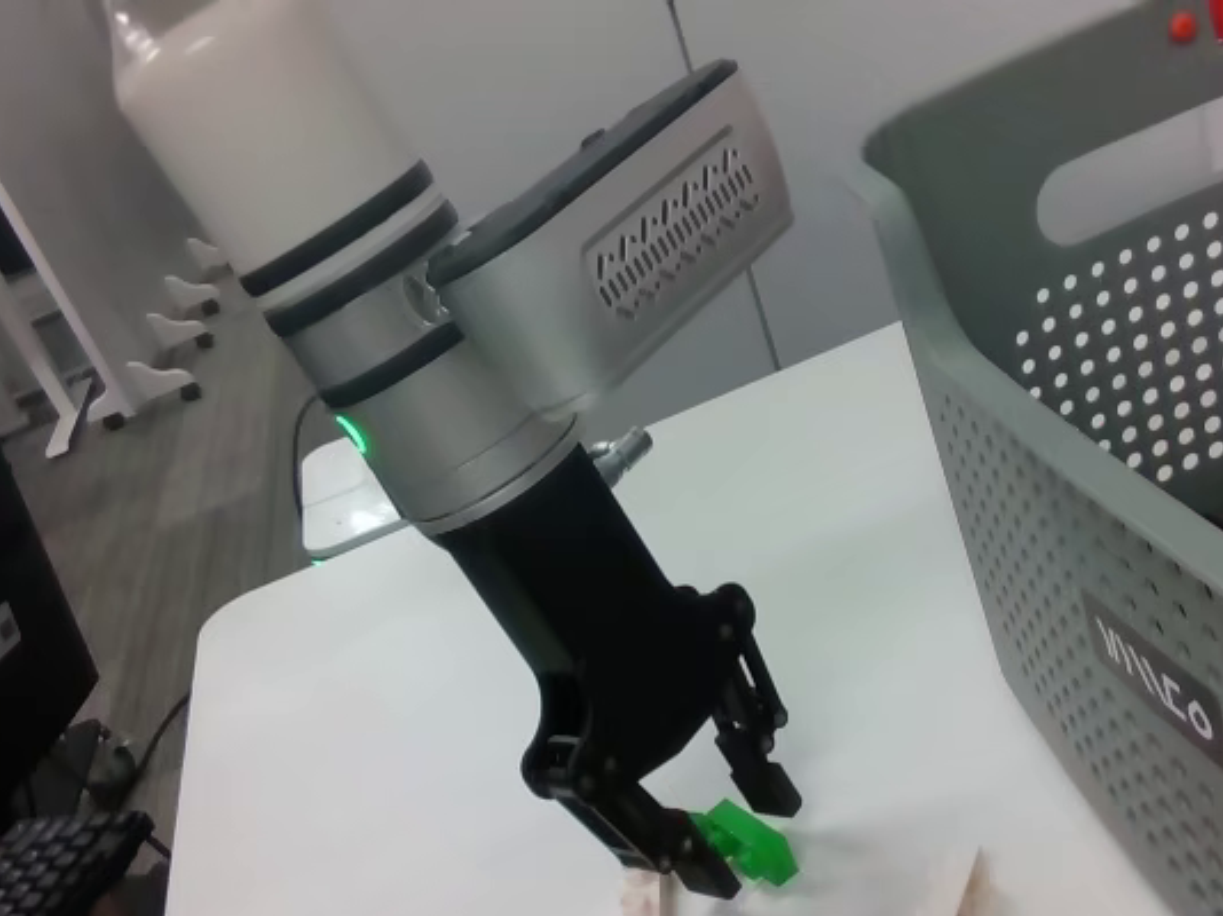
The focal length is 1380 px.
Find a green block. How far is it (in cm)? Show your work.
Position in the image: (752, 846)
Endpoints: (713, 809), (789, 878)
Span in the image = √((789 − 713)² + (878 − 809)²) = 103 px
True span ≈ 3.2 cm
Distance = focal length × true span / span in the image = 1380 × 3.2 / 103 = 42.9 cm
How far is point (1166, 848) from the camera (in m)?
0.355
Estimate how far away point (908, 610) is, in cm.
53.3
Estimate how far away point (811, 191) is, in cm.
88.0
